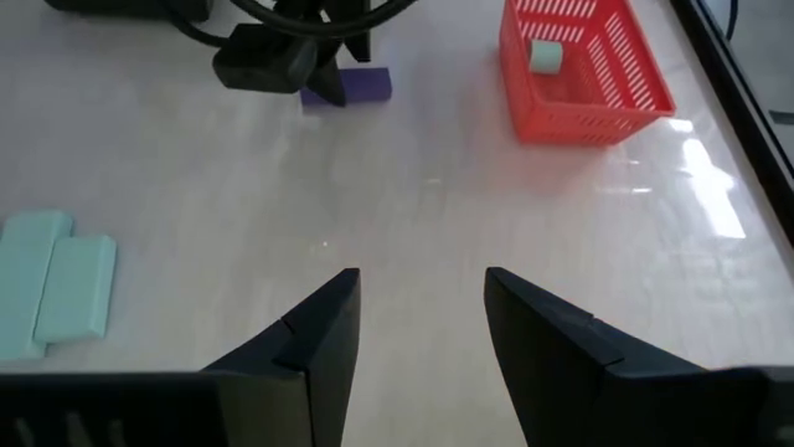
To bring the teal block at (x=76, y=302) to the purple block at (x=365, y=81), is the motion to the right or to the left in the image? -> right
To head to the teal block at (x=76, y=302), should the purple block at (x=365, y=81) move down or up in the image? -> down
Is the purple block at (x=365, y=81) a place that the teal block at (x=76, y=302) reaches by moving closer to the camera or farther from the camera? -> farther
